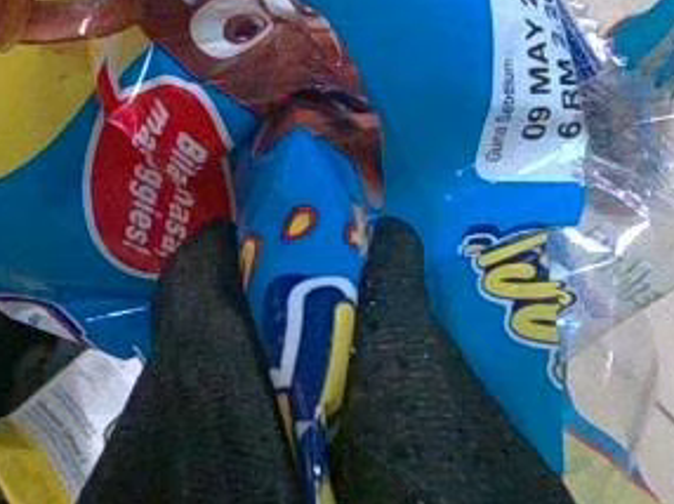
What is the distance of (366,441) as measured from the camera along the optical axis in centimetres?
6.5

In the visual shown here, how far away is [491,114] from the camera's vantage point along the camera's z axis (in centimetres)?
10.7

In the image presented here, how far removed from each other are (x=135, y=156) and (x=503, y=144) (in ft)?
0.135

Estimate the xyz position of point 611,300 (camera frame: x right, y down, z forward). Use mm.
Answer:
(35, 6, 132)

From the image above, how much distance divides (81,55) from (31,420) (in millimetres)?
532

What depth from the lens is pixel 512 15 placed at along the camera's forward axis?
10.4 cm

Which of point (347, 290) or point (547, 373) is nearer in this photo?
point (347, 290)

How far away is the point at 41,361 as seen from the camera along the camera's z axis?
1.991 feet

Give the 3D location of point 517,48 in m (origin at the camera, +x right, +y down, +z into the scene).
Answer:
(0.019, -0.022, 0.106)

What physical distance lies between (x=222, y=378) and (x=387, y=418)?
1.2 cm

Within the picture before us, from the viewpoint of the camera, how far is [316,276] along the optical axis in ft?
0.261

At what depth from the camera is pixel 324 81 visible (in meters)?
0.096

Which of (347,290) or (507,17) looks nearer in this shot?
(347,290)

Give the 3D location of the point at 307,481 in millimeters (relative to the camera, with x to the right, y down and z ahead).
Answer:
(-2, 15, 65)

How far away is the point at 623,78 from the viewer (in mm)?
134

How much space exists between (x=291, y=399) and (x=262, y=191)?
27 millimetres

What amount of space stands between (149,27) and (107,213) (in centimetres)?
2.2

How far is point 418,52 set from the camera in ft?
0.329

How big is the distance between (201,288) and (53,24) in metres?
0.028

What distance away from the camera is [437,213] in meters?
0.107

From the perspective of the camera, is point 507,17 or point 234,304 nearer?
point 234,304
